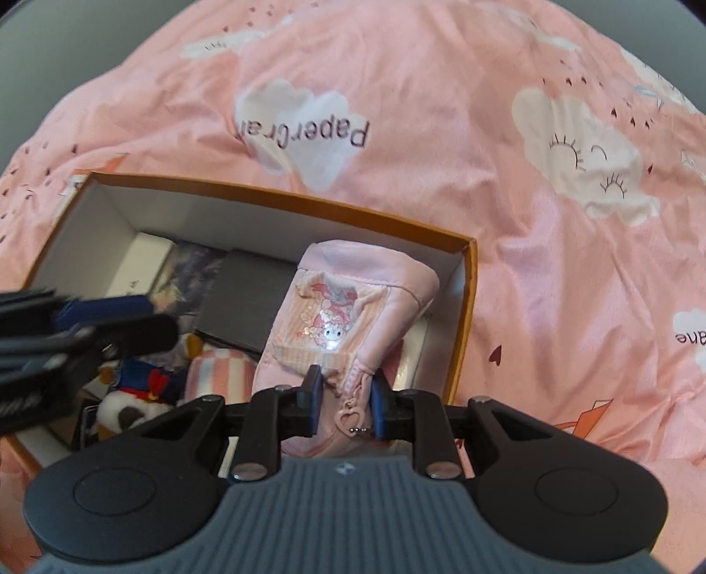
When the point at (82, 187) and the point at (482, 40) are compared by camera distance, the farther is the point at (482, 40).
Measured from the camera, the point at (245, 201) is 18.9 centimetres away.
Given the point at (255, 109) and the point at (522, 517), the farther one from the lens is the point at (255, 109).
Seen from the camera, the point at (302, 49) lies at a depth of 27.5 centimetres.
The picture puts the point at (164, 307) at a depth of 23.9 centimetres.
